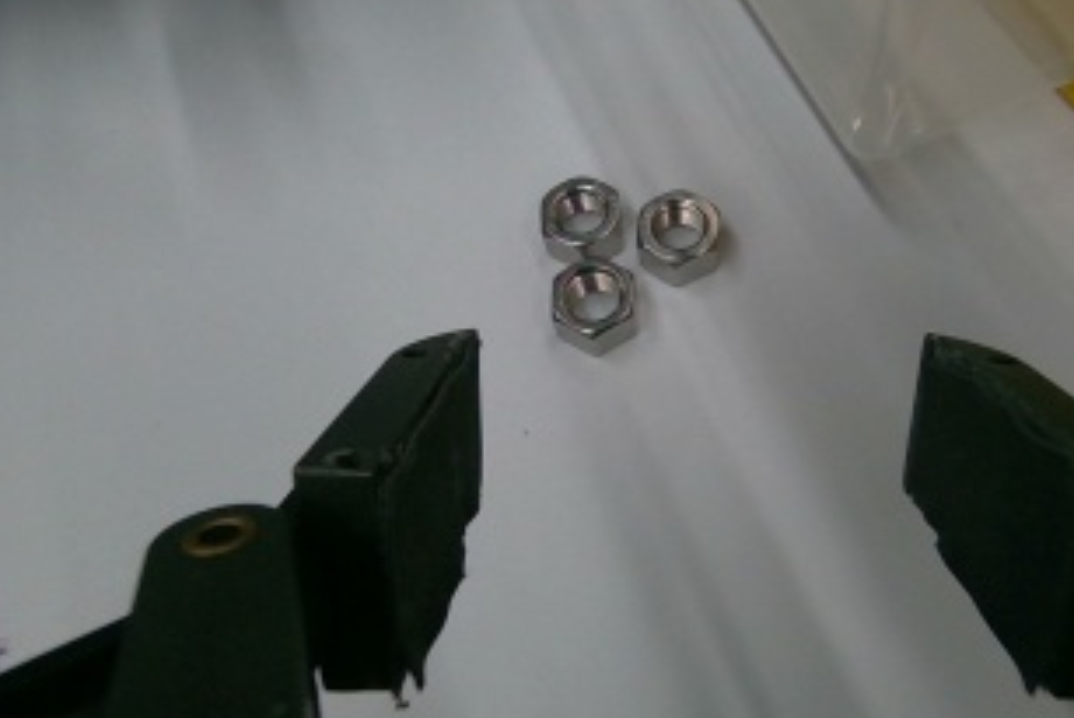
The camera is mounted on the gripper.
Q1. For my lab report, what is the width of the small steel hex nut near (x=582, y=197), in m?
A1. 0.022 m.

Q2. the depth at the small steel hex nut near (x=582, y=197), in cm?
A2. 20.9 cm.

